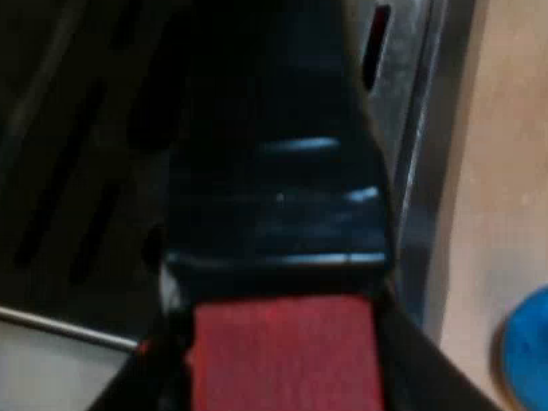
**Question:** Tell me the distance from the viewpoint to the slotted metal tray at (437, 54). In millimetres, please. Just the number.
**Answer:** 253

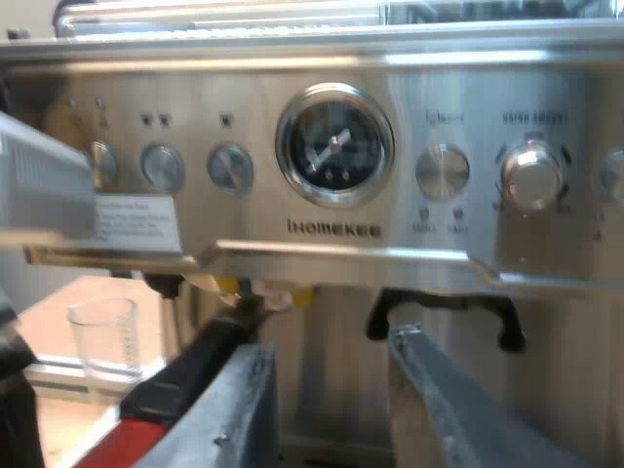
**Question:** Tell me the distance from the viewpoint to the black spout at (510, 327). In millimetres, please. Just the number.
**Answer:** 299

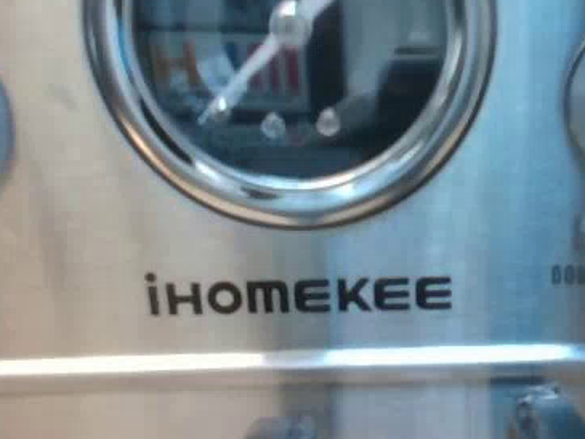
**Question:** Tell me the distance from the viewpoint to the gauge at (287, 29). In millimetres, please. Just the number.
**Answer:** 120

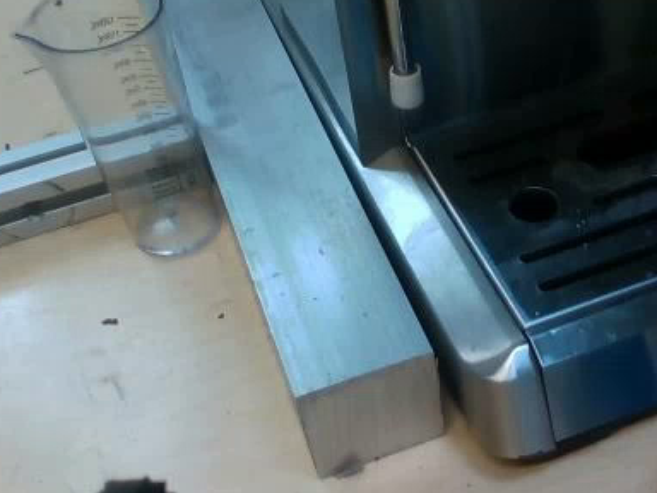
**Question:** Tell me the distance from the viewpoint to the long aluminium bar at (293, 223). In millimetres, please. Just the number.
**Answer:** 410

